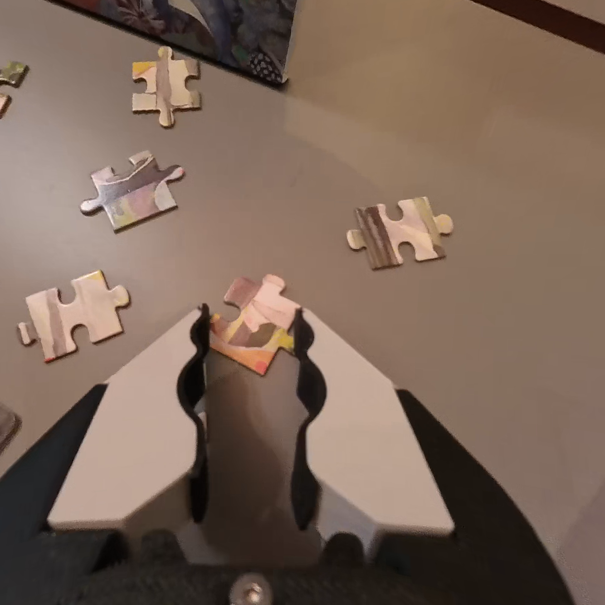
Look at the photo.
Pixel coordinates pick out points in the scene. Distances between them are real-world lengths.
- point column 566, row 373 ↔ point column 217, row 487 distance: 14.9cm.
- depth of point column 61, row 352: 13.7cm.
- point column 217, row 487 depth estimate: 12.8cm.
